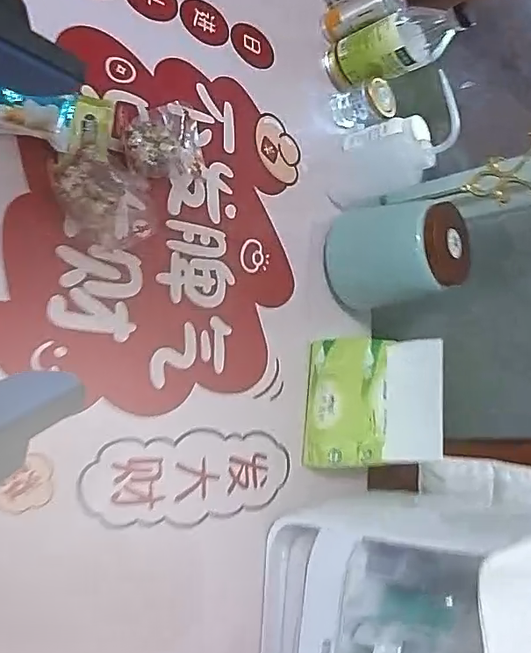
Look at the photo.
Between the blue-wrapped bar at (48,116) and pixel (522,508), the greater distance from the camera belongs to pixel (522,508).
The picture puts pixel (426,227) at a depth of 499 mm.
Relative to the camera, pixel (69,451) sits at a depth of 368 mm.
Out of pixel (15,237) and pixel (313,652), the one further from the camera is pixel (313,652).
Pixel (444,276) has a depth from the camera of 506 mm.
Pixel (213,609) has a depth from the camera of 448 mm.
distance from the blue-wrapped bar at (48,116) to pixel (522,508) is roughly 502 mm
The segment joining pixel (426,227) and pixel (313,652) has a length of 407 mm.
